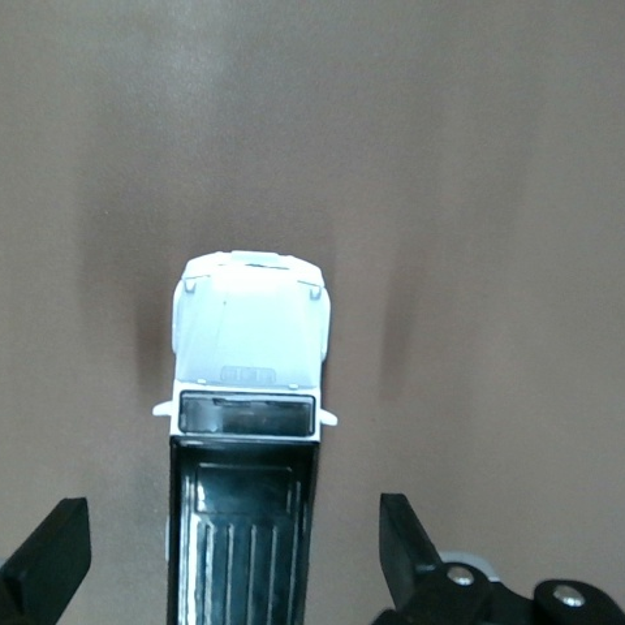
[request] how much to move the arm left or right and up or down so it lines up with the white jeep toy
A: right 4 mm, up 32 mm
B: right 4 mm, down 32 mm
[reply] A
